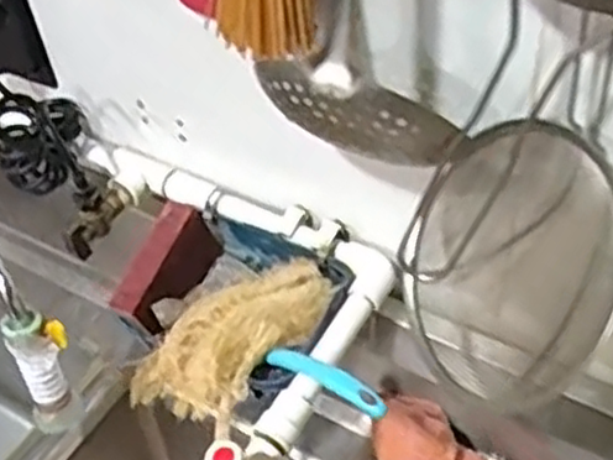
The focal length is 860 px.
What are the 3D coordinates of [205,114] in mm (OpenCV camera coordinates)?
(-88, -101, 748)

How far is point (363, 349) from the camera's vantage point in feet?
2.442

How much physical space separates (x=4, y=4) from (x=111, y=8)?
0.420ft

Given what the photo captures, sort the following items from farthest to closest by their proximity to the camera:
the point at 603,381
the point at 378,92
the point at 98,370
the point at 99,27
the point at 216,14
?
the point at 98,370
the point at 99,27
the point at 603,381
the point at 378,92
the point at 216,14

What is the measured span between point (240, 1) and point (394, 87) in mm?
129

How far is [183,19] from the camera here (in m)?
0.660

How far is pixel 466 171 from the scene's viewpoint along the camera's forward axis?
598mm

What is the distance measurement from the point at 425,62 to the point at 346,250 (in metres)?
0.196

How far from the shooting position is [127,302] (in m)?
0.707

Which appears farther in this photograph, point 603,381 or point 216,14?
point 603,381

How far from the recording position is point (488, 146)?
576 millimetres

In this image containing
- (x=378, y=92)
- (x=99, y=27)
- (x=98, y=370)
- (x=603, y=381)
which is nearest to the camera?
(x=378, y=92)

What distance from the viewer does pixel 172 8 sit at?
25.74 inches

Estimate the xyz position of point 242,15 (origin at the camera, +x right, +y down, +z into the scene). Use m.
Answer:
(-0.038, -0.127, 0.508)

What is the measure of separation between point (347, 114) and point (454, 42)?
0.086m

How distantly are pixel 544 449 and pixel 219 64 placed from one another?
417 millimetres

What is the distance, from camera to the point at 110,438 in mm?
818

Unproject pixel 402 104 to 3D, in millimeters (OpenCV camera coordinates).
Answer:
(65, -86, 589)

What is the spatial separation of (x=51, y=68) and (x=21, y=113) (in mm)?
62

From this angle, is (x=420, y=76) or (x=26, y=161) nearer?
(x=420, y=76)

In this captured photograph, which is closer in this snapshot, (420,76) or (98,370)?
(420,76)

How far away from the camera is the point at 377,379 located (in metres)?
0.763

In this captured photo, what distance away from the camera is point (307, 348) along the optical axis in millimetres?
658
